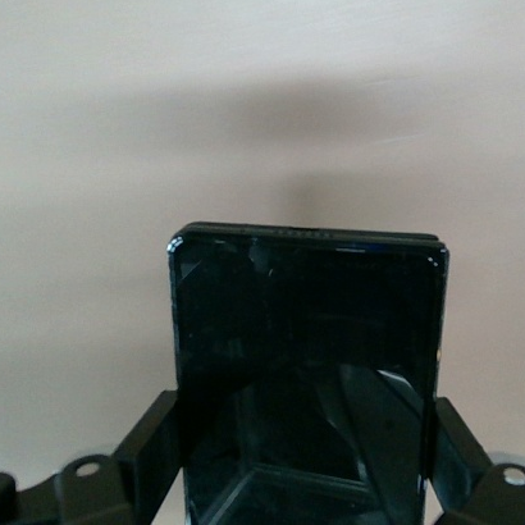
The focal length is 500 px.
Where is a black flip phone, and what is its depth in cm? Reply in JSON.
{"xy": [306, 327], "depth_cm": 12.7}
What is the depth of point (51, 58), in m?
0.225
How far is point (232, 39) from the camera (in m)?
0.227
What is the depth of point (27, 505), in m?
0.104
